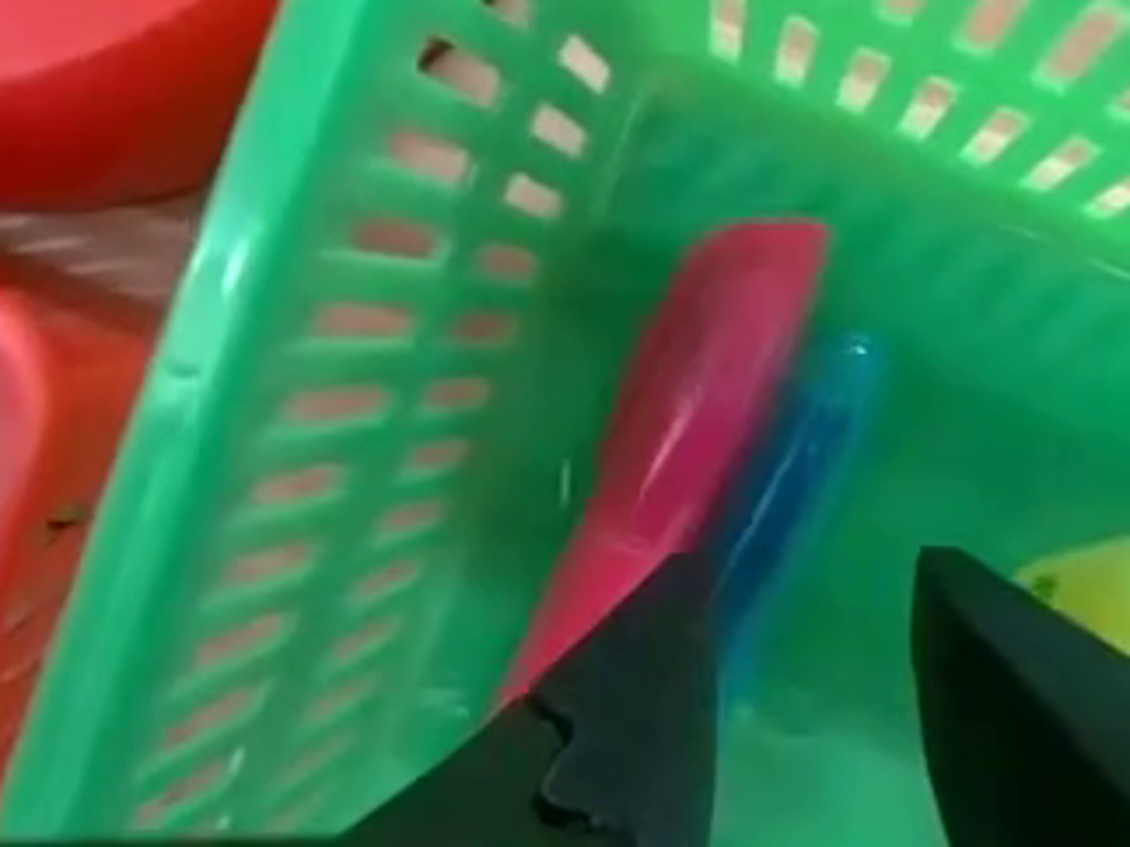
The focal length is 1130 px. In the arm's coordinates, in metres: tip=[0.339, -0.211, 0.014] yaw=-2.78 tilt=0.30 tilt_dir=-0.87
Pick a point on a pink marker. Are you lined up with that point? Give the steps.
Pink marker: pixel (694, 418)
Where the gripper would land: (831, 544)
Offset right in the picture ≈ -0.015 m
Offset up in the picture ≈ 0.015 m
Picture right, in the arm's axes = (cos(yaw), sin(yaw)) = (cos(-2.78), sin(-2.78)) = (-0.935, -0.354)
Picture up, in the arm's axes = (-sin(yaw), cos(yaw)) = (0.354, -0.935)
Move = offset right × picture right + offset up × picture up = -0.015 × (-0.935, -0.354) + 0.015 × (0.354, -0.935) = (0.019, -0.009) m
Target = tip + move = (0.339, -0.211) + (0.019, -0.009) = (0.358, -0.220) m
Length of the move = √(0.019² + (-0.009)²) = 0.021 m
Lined up (within 0.02 m)? 0.021 ≥ 0.02, so no
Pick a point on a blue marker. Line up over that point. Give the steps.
Blue marker: pixel (799, 470)
Where the gripper would land: (831, 544)
Offset right in the picture ≈ -0.003 m
Offset up in the picture ≈ 0.009 m
Picture right, in the arm's axes = (cos(yaw), sin(yaw)) = (cos(-2.78), sin(-2.78)) = (-0.935, -0.354)
Picture up, in the arm's axes = (-sin(yaw), cos(yaw)) = (0.354, -0.935)
Move = offset right × picture right + offset up × picture up = -0.003 × (-0.935, -0.354) + 0.009 × (0.354, -0.935) = (0.006, -0.007) m
Target = tip + move = (0.339, -0.211) + (0.006, -0.007) = (0.345, -0.218) m
Length of the move = √(0.006² + (-0.007)²) = 0.009 m
Lined up before the move (within 0.02 m)? 0.009 < 0.02, so yes
